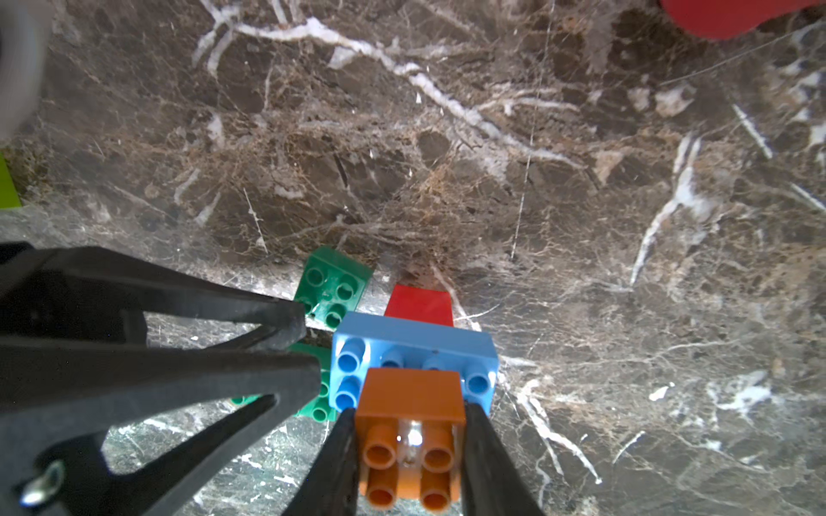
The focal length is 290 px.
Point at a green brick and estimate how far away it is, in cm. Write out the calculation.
Pixel: (337, 278)
Edge pixels: (303, 274), (358, 301)
Size in pixels = √((358 − 303)² + (301 − 274)²) = 61 px
True size ≈ 3.0 cm
Depth = focal length × true size ÷ size in pixels = 290 × 3.0 ÷ 61 = 14.3 cm
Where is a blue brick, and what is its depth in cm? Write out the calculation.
Pixel: (374, 341)
Edge pixels: (331, 360), (497, 372)
Size in pixels = √((497 − 331)² + (372 − 360)²) = 166 px
True size ≈ 6.2 cm
Depth = focal length × true size ÷ size in pixels = 290 × 6.2 ÷ 166 = 10.8 cm
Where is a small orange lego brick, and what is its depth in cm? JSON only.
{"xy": [411, 403], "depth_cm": 8.6}
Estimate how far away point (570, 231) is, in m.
0.151
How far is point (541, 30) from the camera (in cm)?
13.1
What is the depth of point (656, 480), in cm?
18.4
